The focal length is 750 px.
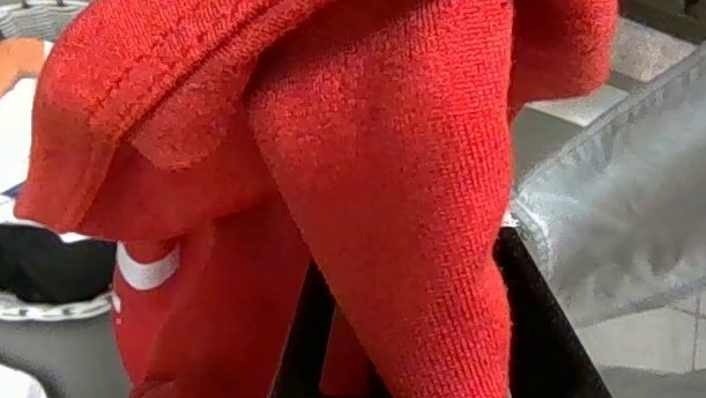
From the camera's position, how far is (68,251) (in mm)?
755

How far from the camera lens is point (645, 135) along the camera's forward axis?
0.590 metres

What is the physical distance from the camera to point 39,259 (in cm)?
75.7

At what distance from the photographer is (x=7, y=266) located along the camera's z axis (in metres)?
0.764

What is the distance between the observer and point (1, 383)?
775mm

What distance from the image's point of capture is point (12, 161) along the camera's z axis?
72.8 centimetres

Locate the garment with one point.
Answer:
[366, 7]

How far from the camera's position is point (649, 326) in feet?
3.648
